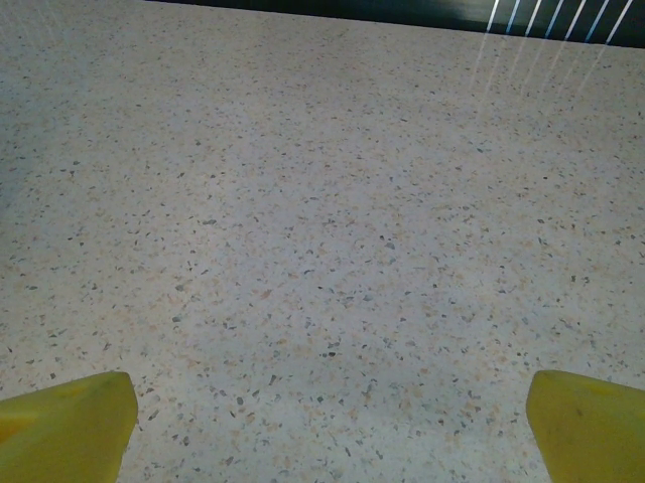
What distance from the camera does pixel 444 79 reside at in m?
0.32

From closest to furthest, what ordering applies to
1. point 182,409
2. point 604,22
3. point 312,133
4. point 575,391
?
1. point 575,391
2. point 182,409
3. point 312,133
4. point 604,22

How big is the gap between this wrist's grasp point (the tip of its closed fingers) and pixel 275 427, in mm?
77

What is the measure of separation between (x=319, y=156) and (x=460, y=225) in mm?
100

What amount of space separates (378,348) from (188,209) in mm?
133

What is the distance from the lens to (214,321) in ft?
0.61

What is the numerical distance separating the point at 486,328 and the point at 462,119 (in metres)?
0.17

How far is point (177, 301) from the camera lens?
0.629 ft

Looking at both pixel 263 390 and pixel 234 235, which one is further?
pixel 234 235

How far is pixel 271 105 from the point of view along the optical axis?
0.30 meters

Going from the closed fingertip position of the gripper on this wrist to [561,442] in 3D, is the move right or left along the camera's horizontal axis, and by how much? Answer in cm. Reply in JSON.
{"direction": "right", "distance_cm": 4.8}

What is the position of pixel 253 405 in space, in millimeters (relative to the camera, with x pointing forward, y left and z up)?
(162, 29, -66)

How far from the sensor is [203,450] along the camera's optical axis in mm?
151

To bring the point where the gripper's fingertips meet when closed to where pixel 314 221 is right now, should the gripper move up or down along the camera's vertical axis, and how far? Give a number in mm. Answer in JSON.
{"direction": "up", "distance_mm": 48}

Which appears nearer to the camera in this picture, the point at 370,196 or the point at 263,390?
the point at 263,390

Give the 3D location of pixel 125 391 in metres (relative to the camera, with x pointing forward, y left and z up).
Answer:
(0.091, 0.046, -0.034)

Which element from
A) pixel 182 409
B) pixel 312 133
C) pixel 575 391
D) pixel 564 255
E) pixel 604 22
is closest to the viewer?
pixel 575 391

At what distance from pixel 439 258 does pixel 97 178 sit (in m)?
0.21

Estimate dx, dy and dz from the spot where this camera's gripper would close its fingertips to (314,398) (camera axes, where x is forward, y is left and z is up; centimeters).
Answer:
(7.1, 0.5, -2.9)

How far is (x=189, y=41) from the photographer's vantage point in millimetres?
360

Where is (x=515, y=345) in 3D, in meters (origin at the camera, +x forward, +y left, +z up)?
(0.178, -0.087, -0.046)

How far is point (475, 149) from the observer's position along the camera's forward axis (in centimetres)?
26.5

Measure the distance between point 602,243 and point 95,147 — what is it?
318mm

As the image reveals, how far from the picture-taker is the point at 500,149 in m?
0.27

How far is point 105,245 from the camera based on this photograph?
0.21m

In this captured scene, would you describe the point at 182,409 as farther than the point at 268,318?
No

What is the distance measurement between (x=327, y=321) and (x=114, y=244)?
12.4cm
